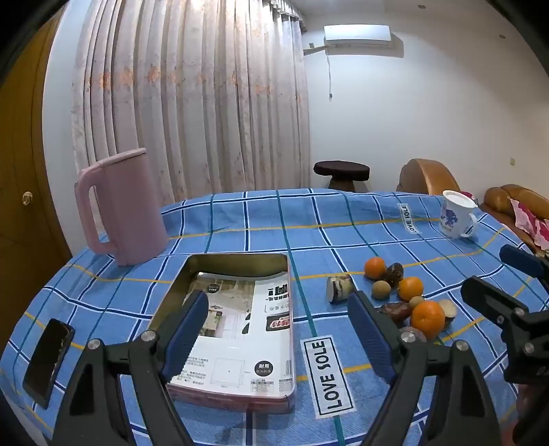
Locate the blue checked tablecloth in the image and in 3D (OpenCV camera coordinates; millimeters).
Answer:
[343,213], at (153, -53, 461)

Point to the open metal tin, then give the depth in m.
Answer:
[237,261], 0.301 m

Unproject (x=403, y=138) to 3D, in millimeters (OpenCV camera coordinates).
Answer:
(1561, -1202, 2051)

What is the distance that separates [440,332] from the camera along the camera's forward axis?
18.9cm

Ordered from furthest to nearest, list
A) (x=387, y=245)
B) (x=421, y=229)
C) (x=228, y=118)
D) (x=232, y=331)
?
1. (x=228, y=118)
2. (x=421, y=229)
3. (x=387, y=245)
4. (x=232, y=331)

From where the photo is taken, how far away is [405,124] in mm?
1945

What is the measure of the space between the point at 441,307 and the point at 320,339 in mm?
162

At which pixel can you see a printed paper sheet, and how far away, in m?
[240,329], 0.233 m

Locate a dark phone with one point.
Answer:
(48, 360)

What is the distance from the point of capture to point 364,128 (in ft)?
7.24

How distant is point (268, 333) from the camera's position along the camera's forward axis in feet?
0.74

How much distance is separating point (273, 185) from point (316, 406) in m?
2.00

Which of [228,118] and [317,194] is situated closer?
[317,194]

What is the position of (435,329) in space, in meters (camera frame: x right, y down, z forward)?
(0.181, 0.105, 0.171)

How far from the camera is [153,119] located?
80.8 centimetres

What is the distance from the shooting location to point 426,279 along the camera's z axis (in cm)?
28.0

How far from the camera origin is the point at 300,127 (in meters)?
2.25

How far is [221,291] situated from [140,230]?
0.21 m

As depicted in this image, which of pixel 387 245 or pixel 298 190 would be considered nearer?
pixel 387 245

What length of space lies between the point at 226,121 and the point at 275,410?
4.969 ft

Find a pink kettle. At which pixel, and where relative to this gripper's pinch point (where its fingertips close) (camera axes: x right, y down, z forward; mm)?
(120,209), offset (-286, -84, 178)

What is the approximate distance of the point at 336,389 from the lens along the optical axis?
6.18 inches
